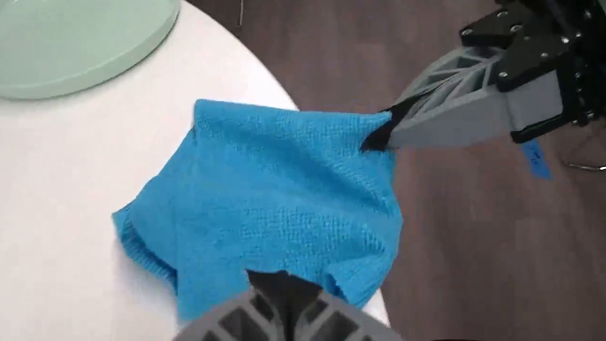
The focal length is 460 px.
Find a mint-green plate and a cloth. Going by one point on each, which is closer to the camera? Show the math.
Mint-green plate: pixel (79, 16), depth ≈ 36.8 cm
Cloth: pixel (266, 187), depth ≈ 23.1 cm
Depths: 23.1 < 36.8
Answer: cloth
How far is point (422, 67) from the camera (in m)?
1.447
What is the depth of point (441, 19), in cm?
160.2
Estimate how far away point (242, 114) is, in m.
0.242
